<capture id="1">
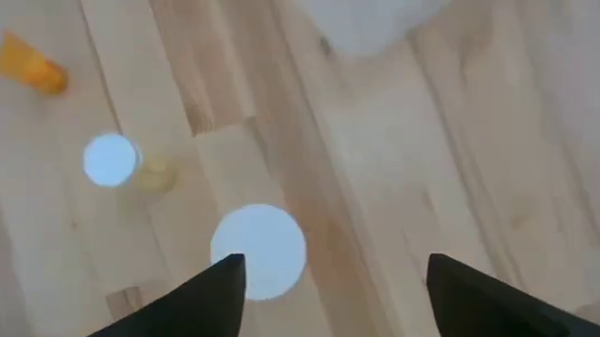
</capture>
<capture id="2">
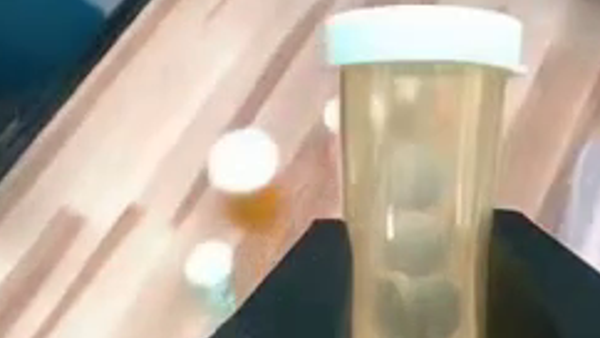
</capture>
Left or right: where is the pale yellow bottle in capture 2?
right
